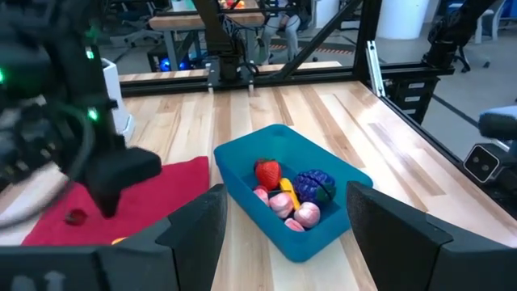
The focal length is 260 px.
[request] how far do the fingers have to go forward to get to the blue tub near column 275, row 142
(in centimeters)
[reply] 31.3 cm.
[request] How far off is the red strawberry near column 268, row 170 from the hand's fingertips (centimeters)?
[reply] 27.1 cm.
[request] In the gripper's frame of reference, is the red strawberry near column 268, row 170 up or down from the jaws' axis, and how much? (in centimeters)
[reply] Down by 10.5 cm.
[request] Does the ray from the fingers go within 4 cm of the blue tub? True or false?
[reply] False.
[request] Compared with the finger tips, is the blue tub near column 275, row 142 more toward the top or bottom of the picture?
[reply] Top.
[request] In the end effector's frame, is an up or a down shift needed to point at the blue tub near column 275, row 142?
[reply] Down.
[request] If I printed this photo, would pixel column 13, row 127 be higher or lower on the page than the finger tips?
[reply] Higher.
